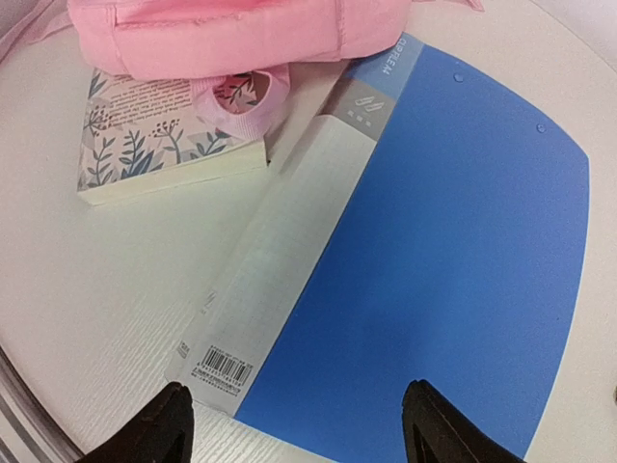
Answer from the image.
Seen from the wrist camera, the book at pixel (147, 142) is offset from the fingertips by 101 mm left.
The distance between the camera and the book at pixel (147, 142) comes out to 193 mm.
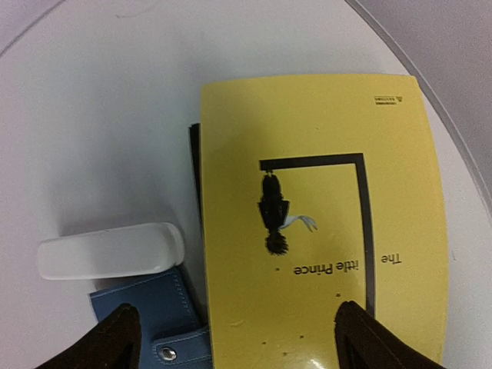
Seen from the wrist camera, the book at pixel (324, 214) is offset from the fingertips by 43 mm right.
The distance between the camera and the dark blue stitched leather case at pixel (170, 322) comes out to 148 mm.
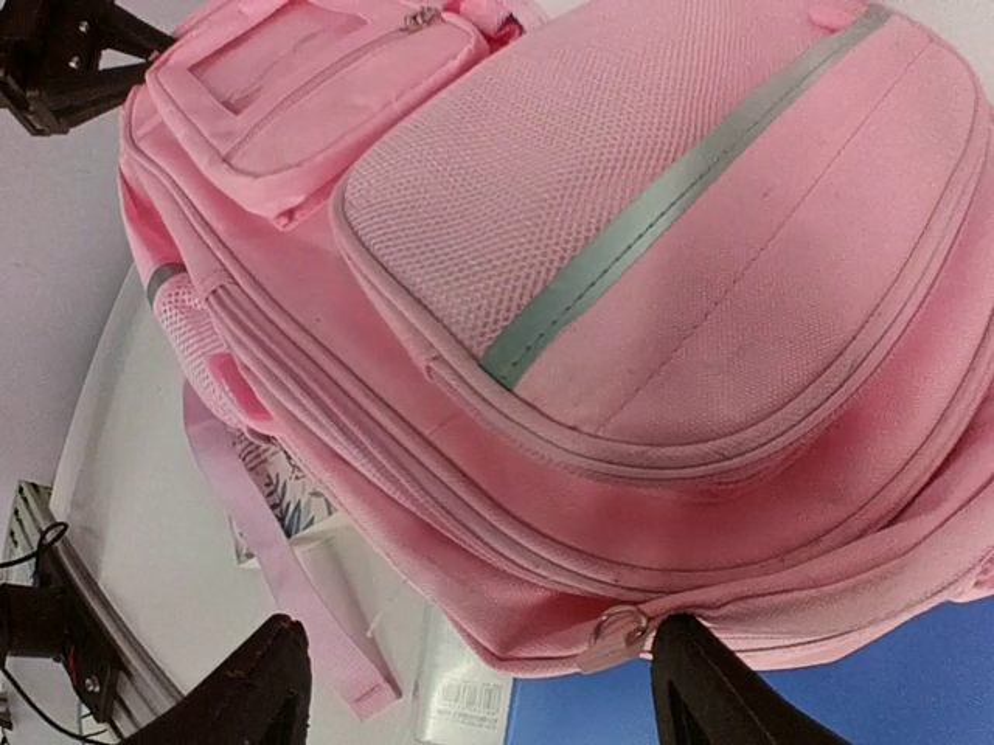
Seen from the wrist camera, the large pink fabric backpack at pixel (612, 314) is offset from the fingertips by 25 mm right.
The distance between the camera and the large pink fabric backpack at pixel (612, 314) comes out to 111 mm.
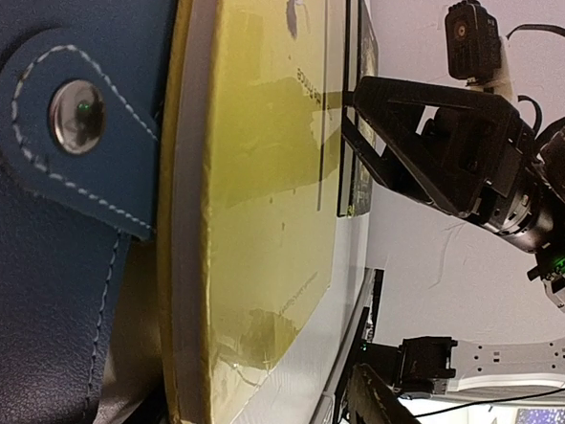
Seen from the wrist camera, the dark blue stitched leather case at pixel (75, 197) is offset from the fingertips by 31 mm left.
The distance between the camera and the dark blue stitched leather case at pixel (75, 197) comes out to 43 mm.
